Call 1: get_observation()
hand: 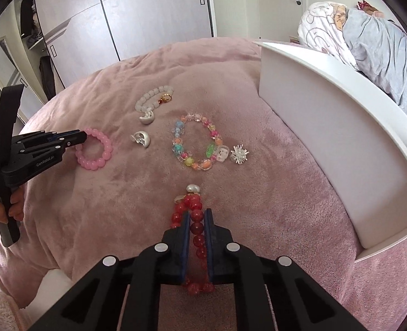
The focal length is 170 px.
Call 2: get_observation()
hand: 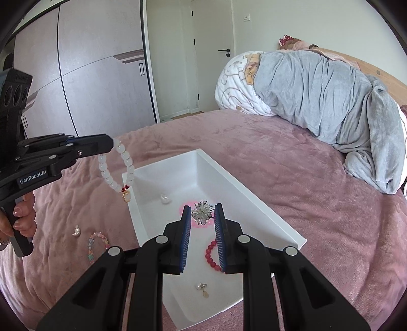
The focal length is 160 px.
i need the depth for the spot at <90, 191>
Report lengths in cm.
35.7 cm
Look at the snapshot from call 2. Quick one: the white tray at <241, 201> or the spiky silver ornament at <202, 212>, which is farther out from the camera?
the white tray
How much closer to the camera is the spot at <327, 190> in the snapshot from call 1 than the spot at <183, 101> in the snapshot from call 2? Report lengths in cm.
222.7 cm
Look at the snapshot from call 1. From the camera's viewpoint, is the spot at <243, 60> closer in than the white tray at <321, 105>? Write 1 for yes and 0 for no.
0
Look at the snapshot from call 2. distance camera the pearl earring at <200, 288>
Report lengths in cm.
19.9 cm
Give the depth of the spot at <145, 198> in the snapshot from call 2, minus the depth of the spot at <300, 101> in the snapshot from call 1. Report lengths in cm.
18.2 cm
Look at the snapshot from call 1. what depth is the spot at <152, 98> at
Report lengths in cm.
26.2 cm
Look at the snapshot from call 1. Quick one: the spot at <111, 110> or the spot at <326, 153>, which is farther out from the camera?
the spot at <111, 110>
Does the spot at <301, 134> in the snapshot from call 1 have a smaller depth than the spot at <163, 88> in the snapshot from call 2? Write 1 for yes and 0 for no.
1
